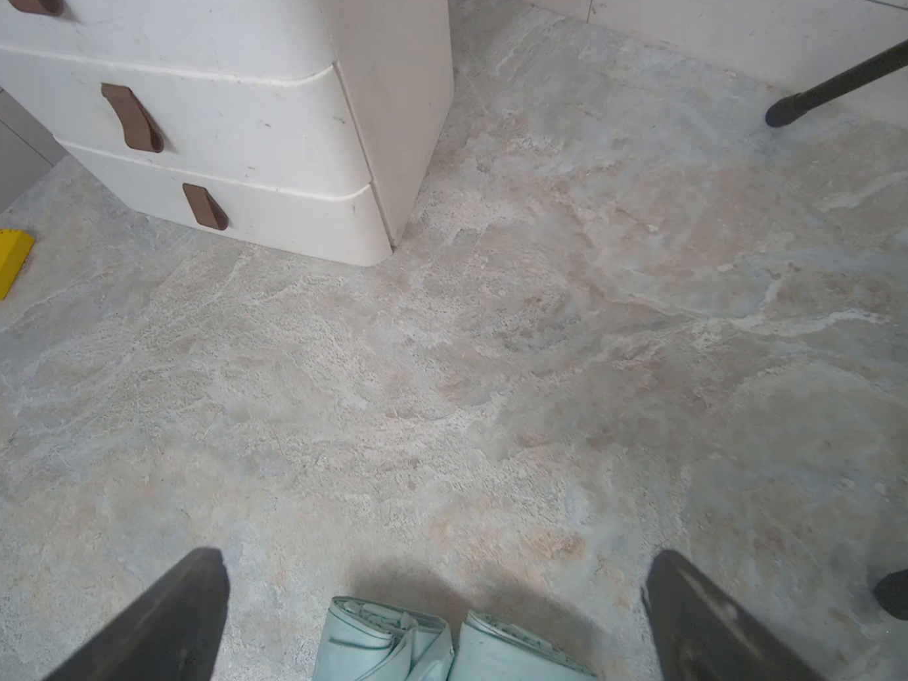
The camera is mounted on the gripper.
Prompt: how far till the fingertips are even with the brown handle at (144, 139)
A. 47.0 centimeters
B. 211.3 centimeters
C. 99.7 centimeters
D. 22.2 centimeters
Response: D

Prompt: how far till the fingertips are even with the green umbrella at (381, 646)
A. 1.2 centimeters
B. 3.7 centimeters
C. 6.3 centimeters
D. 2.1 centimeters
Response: C

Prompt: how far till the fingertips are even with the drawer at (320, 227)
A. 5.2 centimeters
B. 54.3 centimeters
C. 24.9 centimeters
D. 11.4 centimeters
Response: C

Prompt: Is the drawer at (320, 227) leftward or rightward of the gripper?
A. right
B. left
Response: B

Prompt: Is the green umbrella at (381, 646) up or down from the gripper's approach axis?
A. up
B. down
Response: B

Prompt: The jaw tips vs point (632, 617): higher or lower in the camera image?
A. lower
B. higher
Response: B

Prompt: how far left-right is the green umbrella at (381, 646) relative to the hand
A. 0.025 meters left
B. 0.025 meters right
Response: A

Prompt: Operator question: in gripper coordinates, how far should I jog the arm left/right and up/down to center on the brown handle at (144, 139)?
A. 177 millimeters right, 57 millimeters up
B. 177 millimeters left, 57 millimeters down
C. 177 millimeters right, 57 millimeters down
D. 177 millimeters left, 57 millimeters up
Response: D

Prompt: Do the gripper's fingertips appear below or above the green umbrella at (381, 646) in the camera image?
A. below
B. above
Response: B

